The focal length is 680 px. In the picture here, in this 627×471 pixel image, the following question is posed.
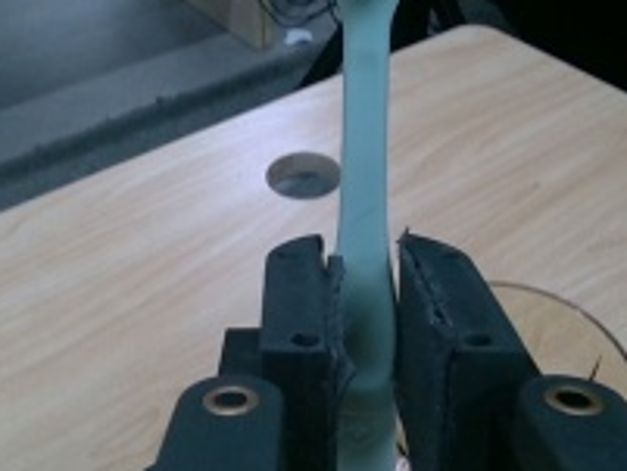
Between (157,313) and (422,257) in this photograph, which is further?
(157,313)

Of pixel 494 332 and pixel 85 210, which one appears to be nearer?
pixel 494 332

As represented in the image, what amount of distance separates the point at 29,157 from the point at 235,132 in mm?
1140

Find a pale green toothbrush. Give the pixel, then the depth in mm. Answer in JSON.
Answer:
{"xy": [366, 148], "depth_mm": 95}

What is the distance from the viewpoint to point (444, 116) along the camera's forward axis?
1.610 ft

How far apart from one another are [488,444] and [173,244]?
0.33 meters

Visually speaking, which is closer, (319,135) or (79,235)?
(79,235)

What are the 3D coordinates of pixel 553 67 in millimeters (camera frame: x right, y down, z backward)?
(187, -131, -536)

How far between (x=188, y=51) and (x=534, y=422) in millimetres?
1818

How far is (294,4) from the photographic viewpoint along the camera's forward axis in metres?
1.81

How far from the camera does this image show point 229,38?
182.5 cm

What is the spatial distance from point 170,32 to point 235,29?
18.8cm

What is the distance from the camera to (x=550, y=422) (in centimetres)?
6.8

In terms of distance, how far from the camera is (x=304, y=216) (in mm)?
414

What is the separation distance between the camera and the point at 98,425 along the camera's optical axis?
0.31 m

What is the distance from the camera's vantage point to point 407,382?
95 millimetres

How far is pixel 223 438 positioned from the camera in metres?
0.07

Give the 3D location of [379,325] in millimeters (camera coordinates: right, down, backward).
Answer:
(10, 13, -100)
